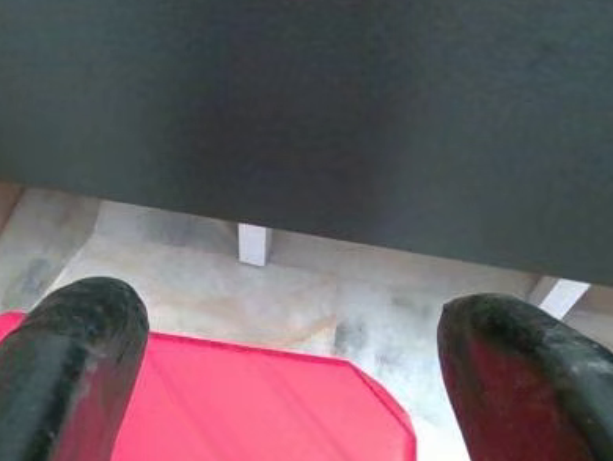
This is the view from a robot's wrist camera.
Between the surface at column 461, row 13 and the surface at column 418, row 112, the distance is 0.088 m.
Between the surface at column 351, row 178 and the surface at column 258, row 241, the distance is 0.280 m.
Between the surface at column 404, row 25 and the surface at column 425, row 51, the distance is 0.025 m.
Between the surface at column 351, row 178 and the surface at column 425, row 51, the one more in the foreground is the surface at column 425, row 51.
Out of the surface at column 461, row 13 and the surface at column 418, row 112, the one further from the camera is the surface at column 418, row 112.
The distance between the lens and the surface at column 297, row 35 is 0.469 m.
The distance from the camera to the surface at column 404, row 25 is 0.453 m.
